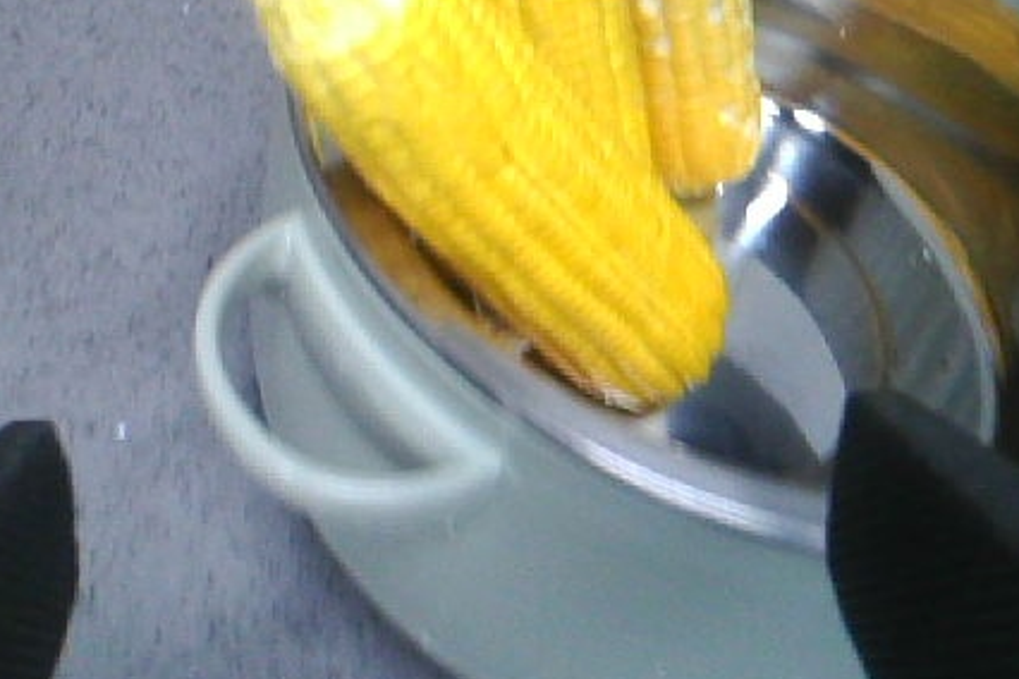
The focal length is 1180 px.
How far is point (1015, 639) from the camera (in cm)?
8.8
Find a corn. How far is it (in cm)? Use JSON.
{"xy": [441, 104], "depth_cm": 22.7}
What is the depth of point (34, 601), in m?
0.109
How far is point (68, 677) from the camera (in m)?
0.303
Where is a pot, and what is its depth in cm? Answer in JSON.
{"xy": [984, 223], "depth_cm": 34.7}
